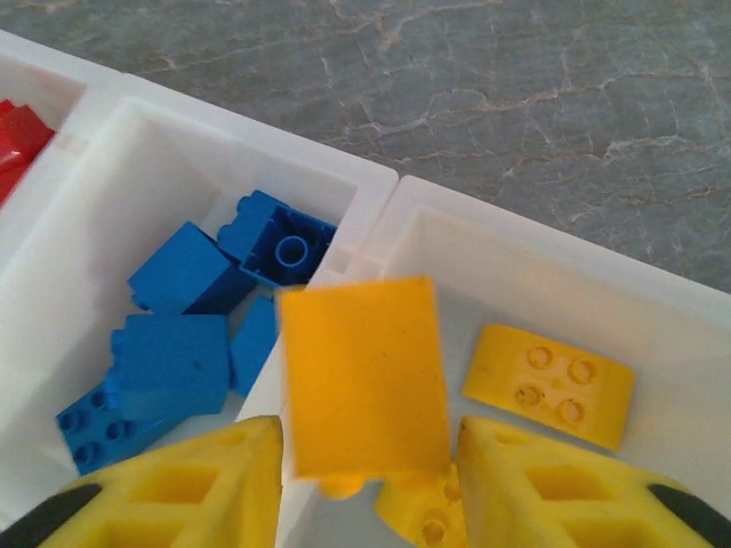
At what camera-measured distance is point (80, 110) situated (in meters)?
0.171

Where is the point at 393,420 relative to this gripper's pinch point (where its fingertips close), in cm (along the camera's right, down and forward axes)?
(0.4, -0.5, -0.2)

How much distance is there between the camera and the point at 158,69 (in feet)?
0.916

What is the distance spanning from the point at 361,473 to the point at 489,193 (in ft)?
0.543

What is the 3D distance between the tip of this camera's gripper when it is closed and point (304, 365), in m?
0.021

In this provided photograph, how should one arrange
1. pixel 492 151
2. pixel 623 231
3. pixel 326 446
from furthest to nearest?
pixel 492 151 > pixel 623 231 > pixel 326 446

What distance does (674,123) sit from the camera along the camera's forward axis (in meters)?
0.218

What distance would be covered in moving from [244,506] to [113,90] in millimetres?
168

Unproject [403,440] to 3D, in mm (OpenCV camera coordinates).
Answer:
(7, 34, 90)

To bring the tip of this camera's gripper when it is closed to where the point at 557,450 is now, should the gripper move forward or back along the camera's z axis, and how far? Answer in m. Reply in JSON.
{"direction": "back", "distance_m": 0.019}

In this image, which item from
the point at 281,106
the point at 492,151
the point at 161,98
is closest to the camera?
the point at 161,98

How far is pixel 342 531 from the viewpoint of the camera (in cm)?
18.3

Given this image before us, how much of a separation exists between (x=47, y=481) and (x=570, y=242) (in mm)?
218

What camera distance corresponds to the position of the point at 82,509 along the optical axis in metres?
0.058

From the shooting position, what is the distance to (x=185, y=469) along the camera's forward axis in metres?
0.070

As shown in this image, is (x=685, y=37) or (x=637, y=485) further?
(x=685, y=37)

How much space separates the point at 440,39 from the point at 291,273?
0.556 ft

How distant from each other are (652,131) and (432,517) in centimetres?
20.5

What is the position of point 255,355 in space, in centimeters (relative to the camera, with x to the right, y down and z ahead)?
(-4.6, 3.4, 17.7)

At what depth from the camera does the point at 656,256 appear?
201mm

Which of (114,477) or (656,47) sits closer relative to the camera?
(114,477)

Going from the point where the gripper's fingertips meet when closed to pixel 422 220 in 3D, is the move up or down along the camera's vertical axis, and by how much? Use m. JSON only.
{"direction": "up", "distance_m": 0.051}

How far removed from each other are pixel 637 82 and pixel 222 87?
231mm

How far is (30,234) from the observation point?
15.7 centimetres

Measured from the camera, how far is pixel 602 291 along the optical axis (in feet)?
0.425

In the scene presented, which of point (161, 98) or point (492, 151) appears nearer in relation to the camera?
point (161, 98)

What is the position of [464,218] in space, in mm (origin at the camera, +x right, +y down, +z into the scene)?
(28, -16, 134)
